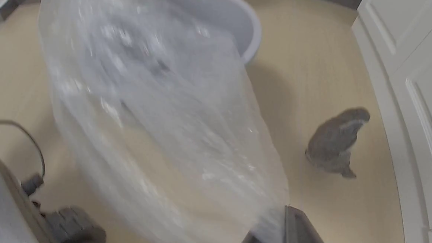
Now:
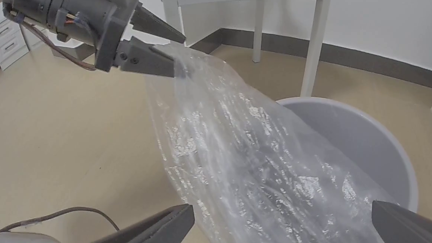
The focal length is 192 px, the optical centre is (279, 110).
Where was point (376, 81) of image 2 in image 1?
[297, 0]
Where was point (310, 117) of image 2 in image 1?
[182, 4]
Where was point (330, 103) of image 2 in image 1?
out of view
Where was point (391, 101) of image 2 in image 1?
[308, 17]
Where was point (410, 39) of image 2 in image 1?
out of view
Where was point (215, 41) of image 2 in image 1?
out of view
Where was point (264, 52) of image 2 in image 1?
out of view
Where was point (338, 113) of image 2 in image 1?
out of view
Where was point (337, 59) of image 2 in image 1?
out of view
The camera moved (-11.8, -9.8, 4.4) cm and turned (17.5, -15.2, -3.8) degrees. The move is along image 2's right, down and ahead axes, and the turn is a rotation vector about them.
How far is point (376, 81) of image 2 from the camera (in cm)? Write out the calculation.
Match in image 1: (297, 0)
Lens distortion: too large to triangulate
Depth by eye: about 84.0 cm
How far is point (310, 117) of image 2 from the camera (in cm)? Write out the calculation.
Match in image 1: (182, 4)
Lens distortion: too large to triangulate
Depth by eye: about 30.0 cm
